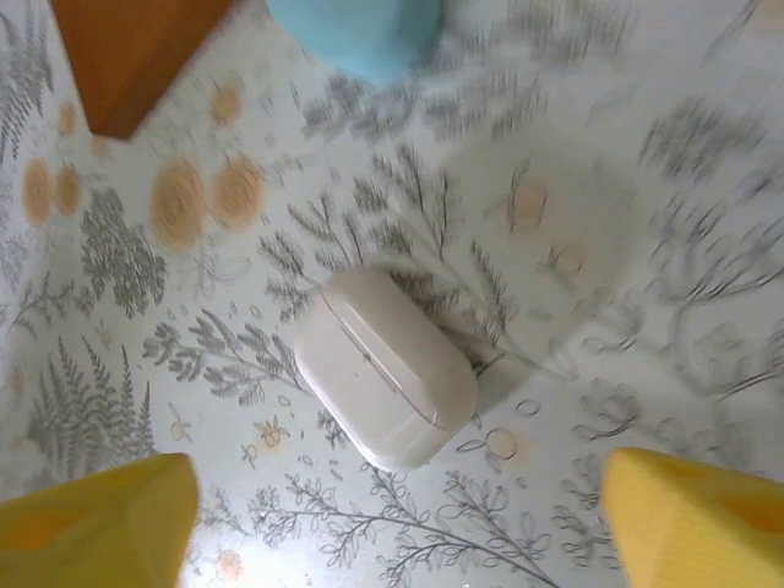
> What lateral offset do the fingertips have to make up to be aligned with the closed white charging case near (386,368)? A rough figure will do.
Left: 3 mm
> In the direction the gripper is pointing, how far off is the closed white charging case near (386,368)? A rough figure will do.
Approx. 40 mm
